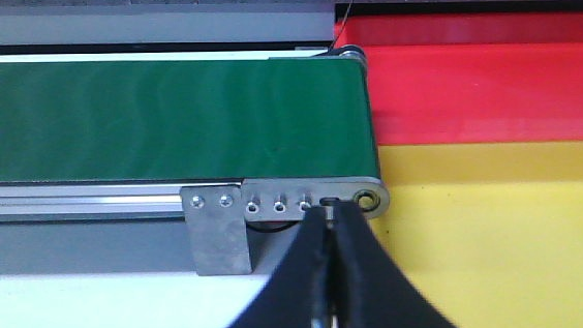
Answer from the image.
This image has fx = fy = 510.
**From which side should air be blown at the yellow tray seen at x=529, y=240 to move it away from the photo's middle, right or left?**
left

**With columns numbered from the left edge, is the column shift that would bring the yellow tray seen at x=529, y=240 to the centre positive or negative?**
negative

